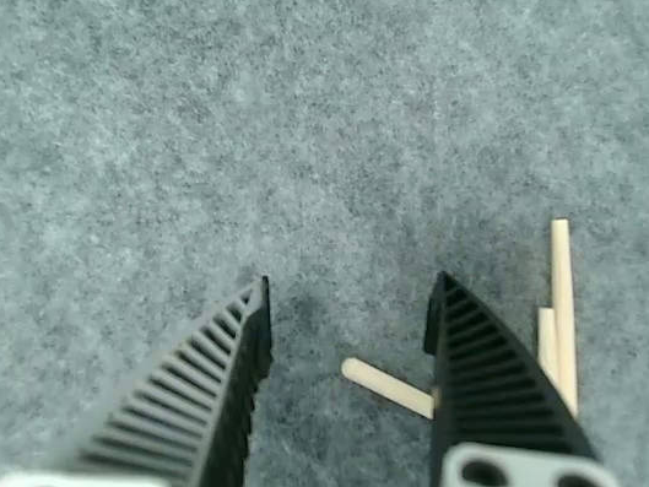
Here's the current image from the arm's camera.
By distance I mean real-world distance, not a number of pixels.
Checking: how far is the point at column 584, row 254 from the point at column 590, row 188? A rough figure will do. Use a full sentence.
=> A straight line from the point at column 584, row 254 to the point at column 590, row 188 would be 0.02 m long.
From this vantage point, how far off is the point at column 590, row 188? A rough figure will do. Use a full sentence.
=> Measured from the camera, the point at column 590, row 188 is 0.17 m away.
Could you estimate how much farther the point at column 584, row 254 is from the camera than the point at column 166, row 308? A rough figure will do. Use a full sentence.
=> The point at column 584, row 254 is more remote from the camera than the point at column 166, row 308 by 0.03 m.
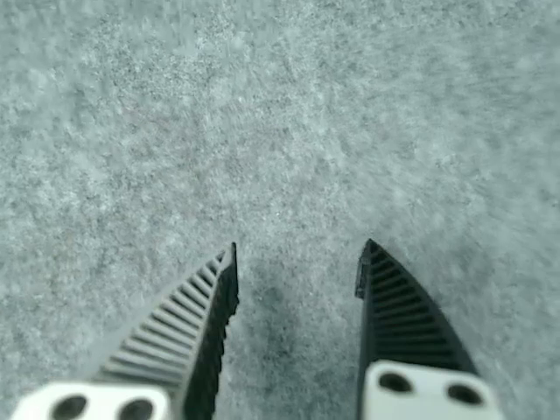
Checking: how far is the point at column 190, row 137 from the point at column 122, row 391? A rough figure will do. Use a full sentence.
=> A straight line from the point at column 190, row 137 to the point at column 122, row 391 would be 0.10 m long.
From this vantage point, how far off is the point at column 190, row 137? A rough figure will do. Use a full sentence.
=> Measured from the camera, the point at column 190, row 137 is 0.15 m away.
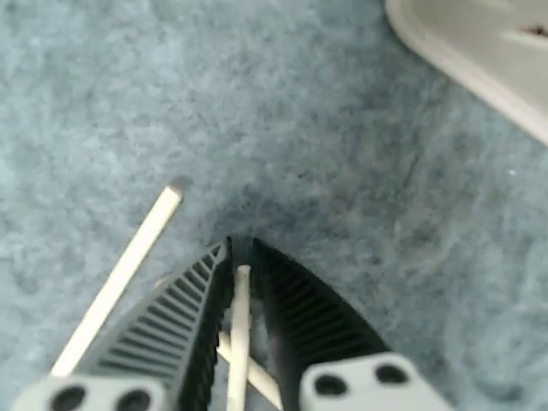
Checking: how far is the point at column 56, row 118 from the point at column 271, row 282? A rough figure will do. Use a full sentence.
=> A straight line from the point at column 56, row 118 to the point at column 271, row 282 would be 0.07 m long.
From this vantage point, how far off is the point at column 463, row 316? A rough figure will do. Use a full sentence.
=> Measured from the camera, the point at column 463, row 316 is 0.13 m away.
